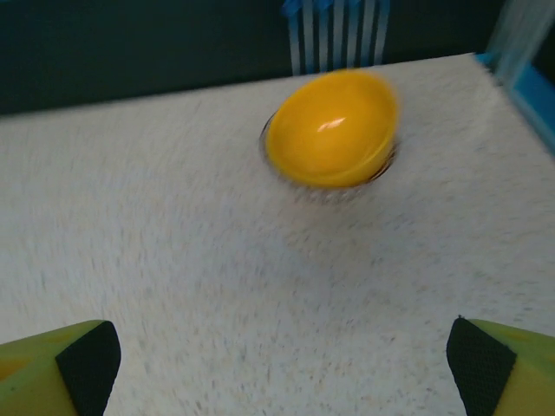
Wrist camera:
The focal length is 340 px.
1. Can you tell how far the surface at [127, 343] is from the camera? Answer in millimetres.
268 mm
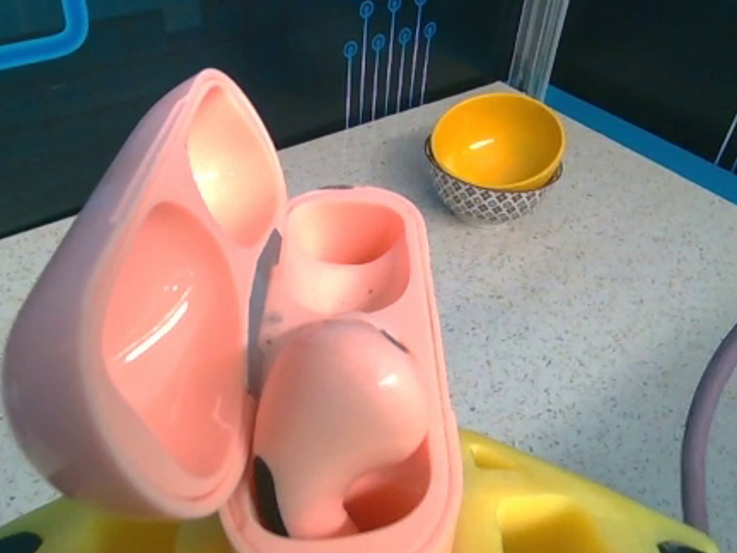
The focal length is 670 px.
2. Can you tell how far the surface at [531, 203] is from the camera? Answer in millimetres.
562 mm
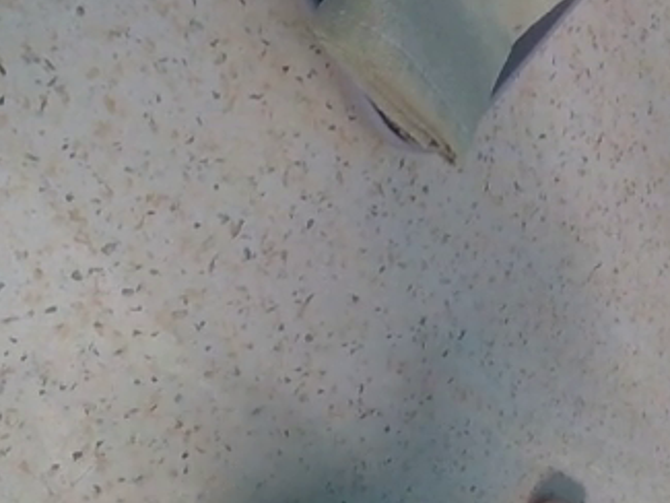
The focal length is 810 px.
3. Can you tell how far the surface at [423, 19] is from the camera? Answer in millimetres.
238 mm
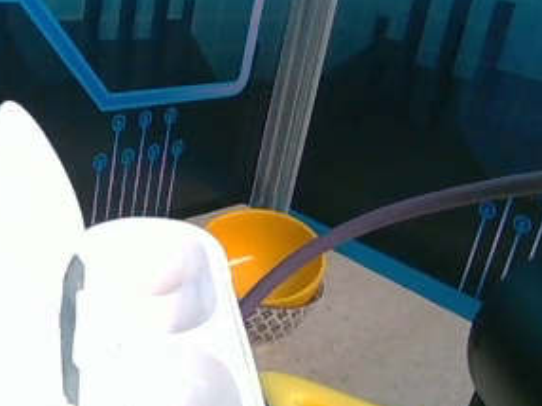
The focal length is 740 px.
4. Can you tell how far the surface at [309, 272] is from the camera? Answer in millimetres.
631 mm
